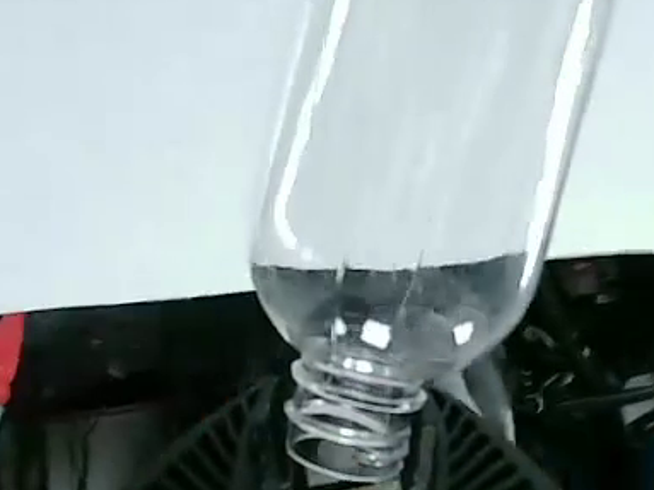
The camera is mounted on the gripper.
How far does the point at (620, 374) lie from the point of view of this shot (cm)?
92.5
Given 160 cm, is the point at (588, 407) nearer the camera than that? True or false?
True.
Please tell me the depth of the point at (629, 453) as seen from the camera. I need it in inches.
36.3
